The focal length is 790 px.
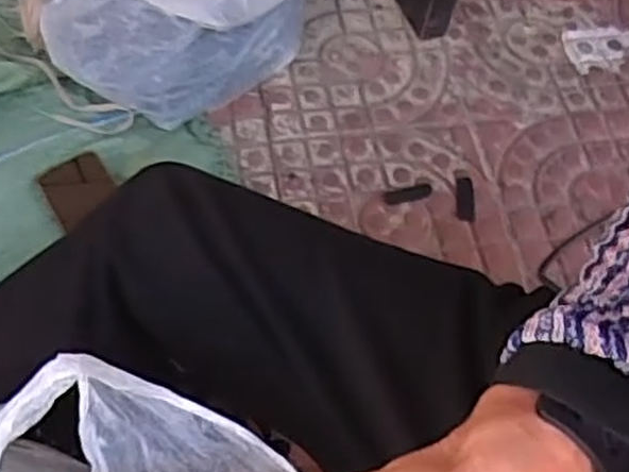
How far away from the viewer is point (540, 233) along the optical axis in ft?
3.102

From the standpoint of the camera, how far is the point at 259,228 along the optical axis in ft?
1.716

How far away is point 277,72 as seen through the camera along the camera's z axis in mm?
1005

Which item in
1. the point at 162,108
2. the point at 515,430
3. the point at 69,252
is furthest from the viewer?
the point at 162,108

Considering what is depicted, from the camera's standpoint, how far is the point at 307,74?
102.1 cm

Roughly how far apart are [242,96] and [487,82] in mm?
330

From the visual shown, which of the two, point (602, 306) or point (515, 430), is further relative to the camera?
point (602, 306)

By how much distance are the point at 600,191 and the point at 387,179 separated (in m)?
0.264

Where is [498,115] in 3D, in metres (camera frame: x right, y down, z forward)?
(0.236, -0.157, 1.033)

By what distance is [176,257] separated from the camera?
532mm

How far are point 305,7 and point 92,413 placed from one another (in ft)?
2.626

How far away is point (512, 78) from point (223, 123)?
1.314ft

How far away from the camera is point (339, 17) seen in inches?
43.25

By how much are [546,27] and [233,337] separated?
83.7 centimetres

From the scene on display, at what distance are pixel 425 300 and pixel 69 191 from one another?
49.6 centimetres

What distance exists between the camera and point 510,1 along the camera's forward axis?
1150 millimetres

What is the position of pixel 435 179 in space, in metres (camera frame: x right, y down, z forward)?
(0.142, -0.069, 0.952)

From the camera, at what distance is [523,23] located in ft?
3.747

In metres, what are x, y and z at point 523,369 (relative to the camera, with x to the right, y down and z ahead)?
(0.076, 0.049, 0.305)

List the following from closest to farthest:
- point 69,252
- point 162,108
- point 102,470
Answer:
point 102,470 < point 69,252 < point 162,108

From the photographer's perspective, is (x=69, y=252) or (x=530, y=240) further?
(x=530, y=240)

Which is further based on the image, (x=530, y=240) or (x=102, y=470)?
(x=530, y=240)

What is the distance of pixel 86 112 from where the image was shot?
929mm
